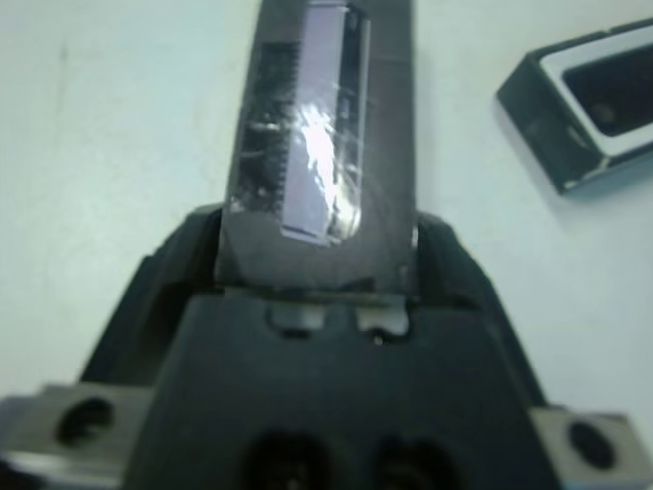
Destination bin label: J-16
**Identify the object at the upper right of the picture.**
It is a dark, box-like object with a white-bordered black panel on its face.

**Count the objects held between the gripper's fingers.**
One object.

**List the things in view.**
A black gripper, a dark box with a shiny lilac strip on it, another dark boxy object with a white border, and a pale surface are in view.

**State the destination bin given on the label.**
J-16

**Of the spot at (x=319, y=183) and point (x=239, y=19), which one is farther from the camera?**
Point (x=239, y=19).

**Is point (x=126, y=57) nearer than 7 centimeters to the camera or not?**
No.

